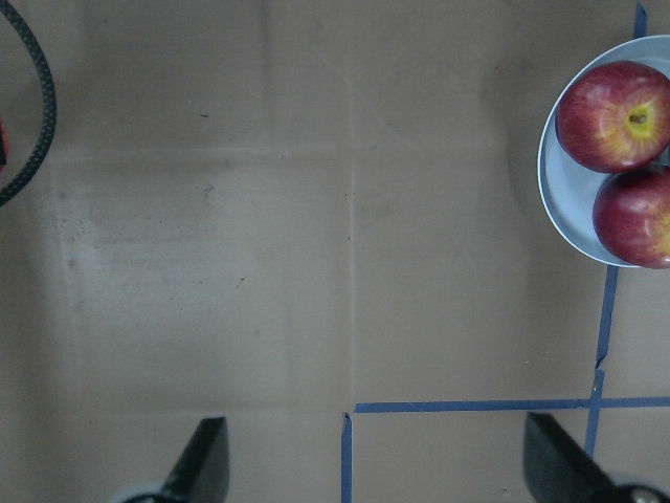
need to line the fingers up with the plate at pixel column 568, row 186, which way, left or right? Looks like right.
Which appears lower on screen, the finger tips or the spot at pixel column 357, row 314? The finger tips are lower in the shot.
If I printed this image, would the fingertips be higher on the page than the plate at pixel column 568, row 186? No.
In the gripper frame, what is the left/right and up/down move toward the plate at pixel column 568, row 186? Go 18.2 cm right and 9.0 cm up.
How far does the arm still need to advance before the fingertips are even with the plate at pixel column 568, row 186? 25.5 cm or so.
